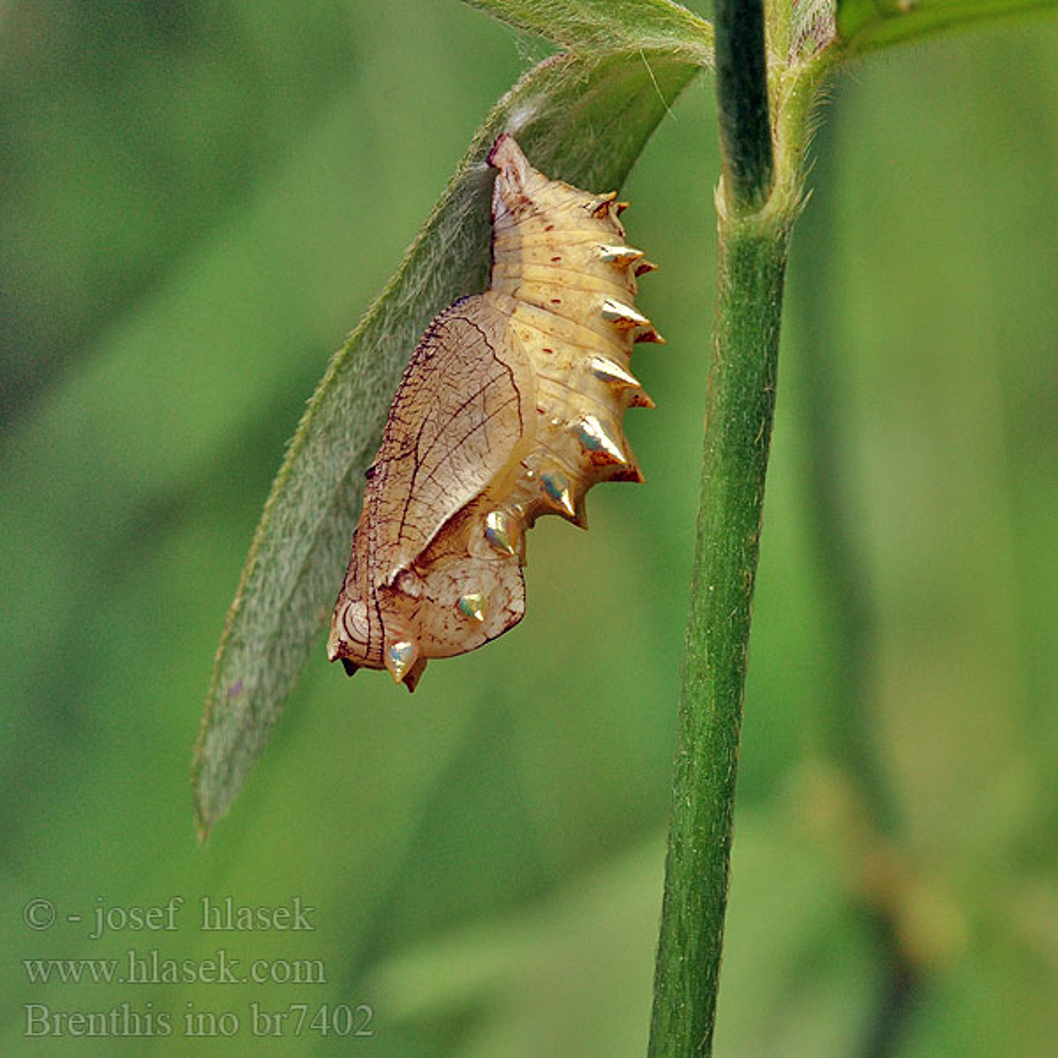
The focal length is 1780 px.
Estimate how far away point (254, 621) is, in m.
0.053
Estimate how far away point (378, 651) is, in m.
0.058
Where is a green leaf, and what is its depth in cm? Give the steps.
Pixel: (367, 374)
Opposite edges: (198, 819), (610, 57)
Span in pixels = √((610 - 198)² + (819 - 57)²) = 866 px
Real span ≈ 2.6 cm
Depth = focal length · real span / span in pixels = 1780 · 2.6 / 866 = 5.3 cm
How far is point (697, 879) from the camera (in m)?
0.046
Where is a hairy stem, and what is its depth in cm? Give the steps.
Pixel: (729, 512)
Opposite edges: (685, 1050), (755, 9)
Span in pixels = √((755 - 685)² + (1050 - 9)²) = 1043 px
Real span ≈ 2.7 cm
Depth = focal length · real span / span in pixels = 1780 · 2.7 / 1043 = 4.6 cm
